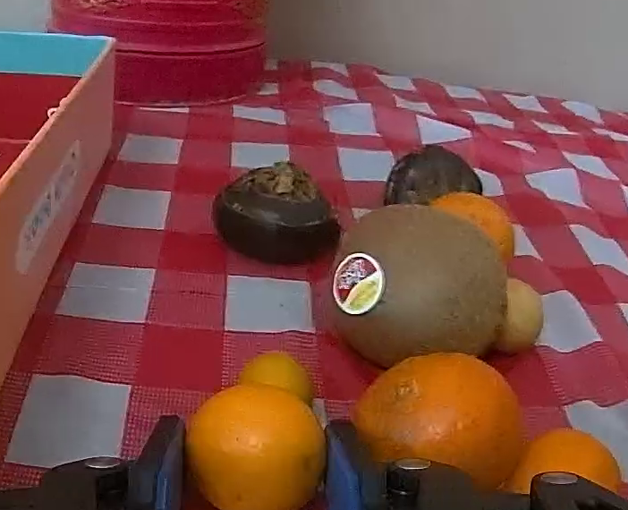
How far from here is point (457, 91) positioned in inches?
19.59

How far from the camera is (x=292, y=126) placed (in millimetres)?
372

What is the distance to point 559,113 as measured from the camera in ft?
1.645

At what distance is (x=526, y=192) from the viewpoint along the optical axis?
1.122ft

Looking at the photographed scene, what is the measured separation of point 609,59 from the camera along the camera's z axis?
0.545m

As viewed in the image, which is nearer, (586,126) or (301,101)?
(301,101)

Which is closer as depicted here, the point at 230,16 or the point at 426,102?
the point at 230,16

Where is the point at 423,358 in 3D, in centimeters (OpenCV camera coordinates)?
(2.6, 2.4, 15.7)

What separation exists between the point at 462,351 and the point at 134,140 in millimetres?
209

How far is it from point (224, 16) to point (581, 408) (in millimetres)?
289

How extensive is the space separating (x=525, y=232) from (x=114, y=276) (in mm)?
189

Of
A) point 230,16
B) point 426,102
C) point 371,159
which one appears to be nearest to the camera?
point 371,159

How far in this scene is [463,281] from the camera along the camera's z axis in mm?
191

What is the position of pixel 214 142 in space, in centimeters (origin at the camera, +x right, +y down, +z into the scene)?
(-5.1, -5.8, 33.9)

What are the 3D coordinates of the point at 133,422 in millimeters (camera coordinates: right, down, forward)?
(-48, 45, 170)

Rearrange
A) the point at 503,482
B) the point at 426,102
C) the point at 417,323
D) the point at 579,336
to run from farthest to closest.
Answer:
1. the point at 426,102
2. the point at 579,336
3. the point at 417,323
4. the point at 503,482

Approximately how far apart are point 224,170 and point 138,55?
10.4 centimetres

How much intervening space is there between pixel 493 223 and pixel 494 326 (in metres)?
0.054

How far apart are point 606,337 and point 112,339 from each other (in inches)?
7.06

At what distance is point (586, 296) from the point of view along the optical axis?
263 mm

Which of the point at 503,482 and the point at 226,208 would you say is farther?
the point at 226,208

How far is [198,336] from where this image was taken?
207 mm

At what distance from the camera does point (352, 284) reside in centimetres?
19.6
